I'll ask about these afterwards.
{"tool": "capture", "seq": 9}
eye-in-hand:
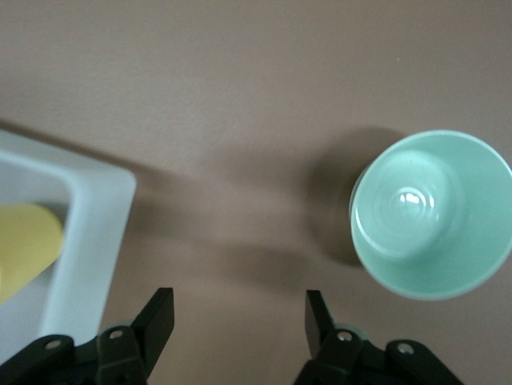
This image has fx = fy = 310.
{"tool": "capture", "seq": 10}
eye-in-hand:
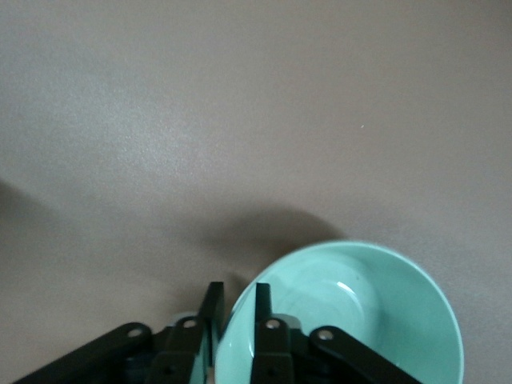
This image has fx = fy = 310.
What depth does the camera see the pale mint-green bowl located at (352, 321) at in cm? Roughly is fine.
about 18cm
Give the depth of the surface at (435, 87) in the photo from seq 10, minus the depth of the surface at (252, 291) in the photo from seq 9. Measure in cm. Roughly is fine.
-8cm
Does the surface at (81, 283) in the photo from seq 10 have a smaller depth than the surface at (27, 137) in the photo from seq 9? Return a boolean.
true
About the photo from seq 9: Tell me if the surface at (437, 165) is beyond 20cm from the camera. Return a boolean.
true
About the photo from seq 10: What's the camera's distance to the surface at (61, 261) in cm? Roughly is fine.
about 18cm
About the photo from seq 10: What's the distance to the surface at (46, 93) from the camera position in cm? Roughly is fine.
about 18cm
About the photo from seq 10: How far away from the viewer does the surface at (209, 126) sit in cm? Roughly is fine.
about 19cm
